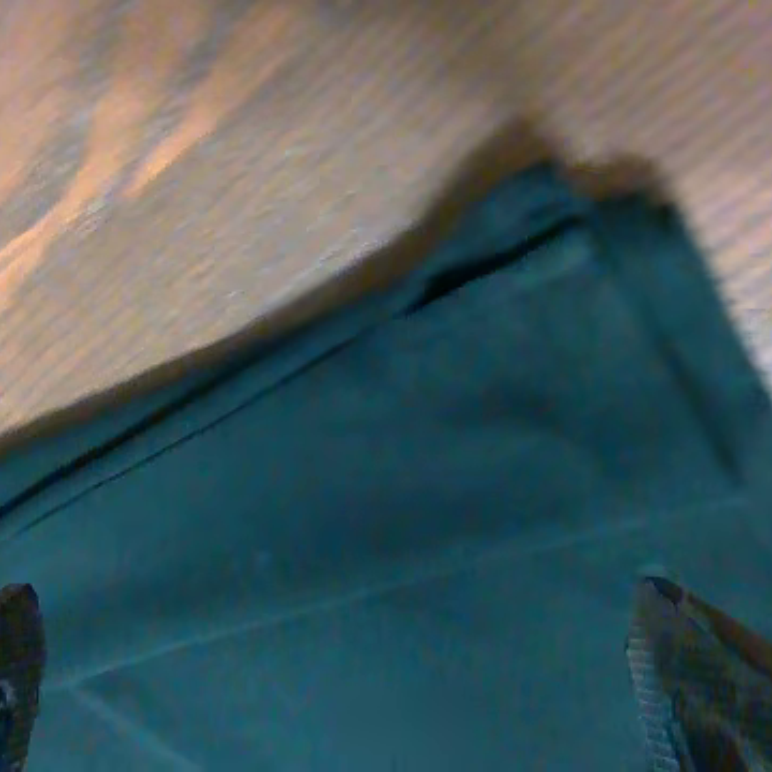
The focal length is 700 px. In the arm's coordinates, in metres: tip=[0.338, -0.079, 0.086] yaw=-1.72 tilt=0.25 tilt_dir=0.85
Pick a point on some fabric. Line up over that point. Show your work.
Fabric: pixel (329, 545)
Where the gripper would land: (407, 411)
Error right in the picture ≈ -0.022 m
Error up in the picture ≈ -0.045 m
Picture right, in the arm's axes = (cos(yaw), sin(yaw)) = (cos(-1.72), sin(-1.72)) = (-0.149, -0.989)
Picture up, in the arm's axes = (-sin(yaw), cos(yaw)) = (0.989, -0.149)
Move = error right · picture right + error up · picture up = -0.022 · (-0.149, -0.989) + (-0.045) · (0.989, -0.149) = (-0.041, 0.028) m
New position = tip + move = (0.338, -0.079) + (-0.041, 0.028) = (0.297, -0.051) m
Distance to move = √((-0.041)² + 0.028²) = 0.050 m
Lined up before moving (within 0.02 m)? 0.050 ≥ 0.02, so no
